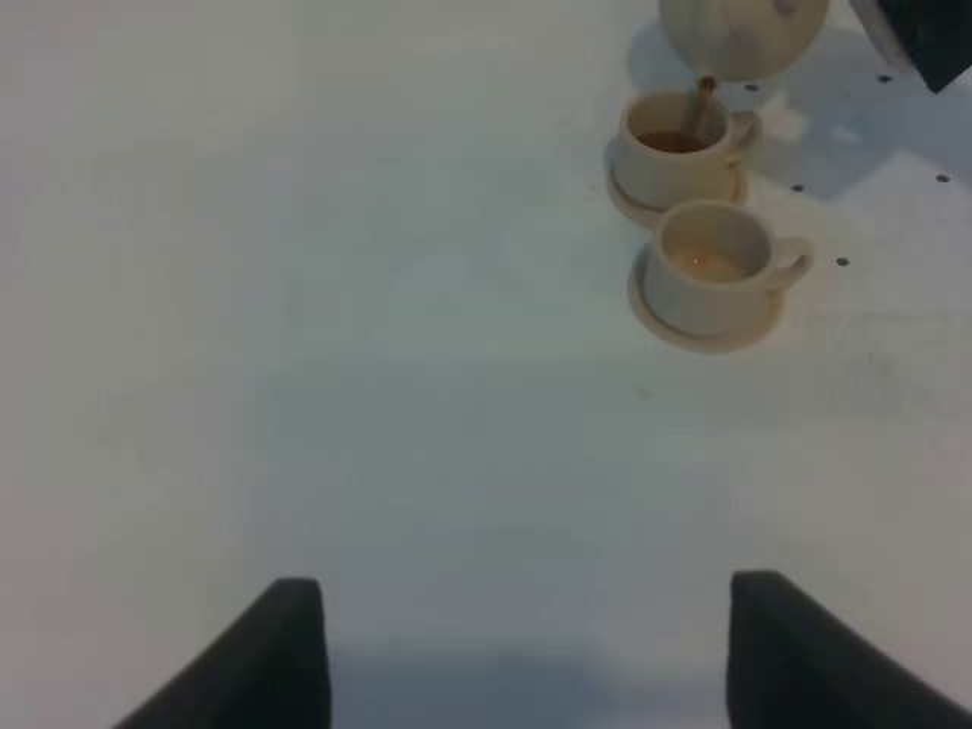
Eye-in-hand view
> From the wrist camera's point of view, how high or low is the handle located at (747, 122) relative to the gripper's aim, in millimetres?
11 millimetres up
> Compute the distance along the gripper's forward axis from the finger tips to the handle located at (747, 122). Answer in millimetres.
349 millimetres
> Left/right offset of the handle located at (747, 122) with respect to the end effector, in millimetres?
119 millimetres to the right
